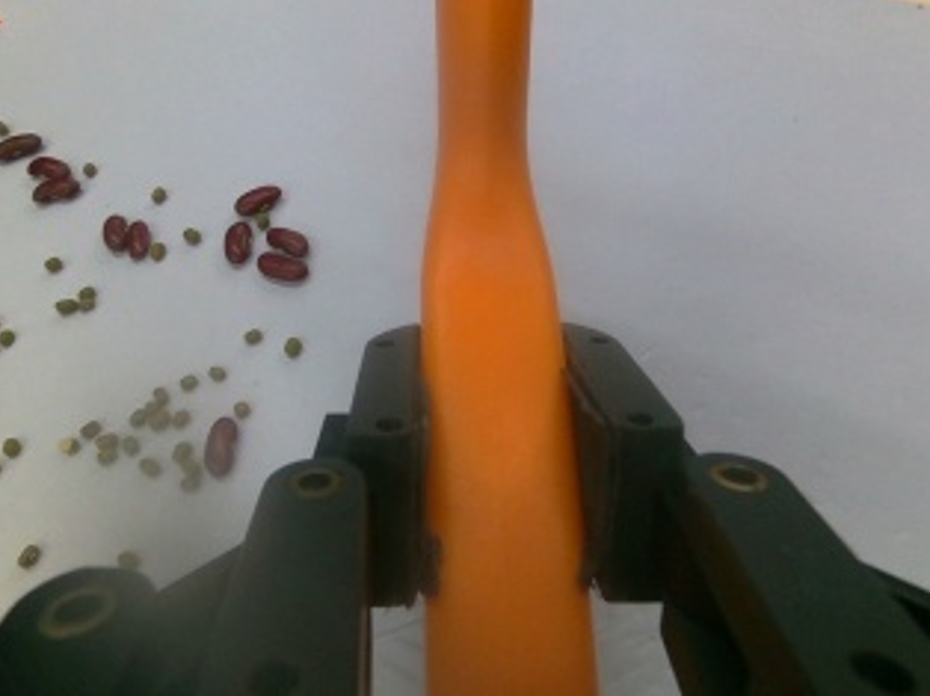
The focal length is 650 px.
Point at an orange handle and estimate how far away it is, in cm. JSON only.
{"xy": [510, 644], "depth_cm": 7.0}
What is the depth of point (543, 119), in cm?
23.0
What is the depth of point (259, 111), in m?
0.240
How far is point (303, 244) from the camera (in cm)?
20.4
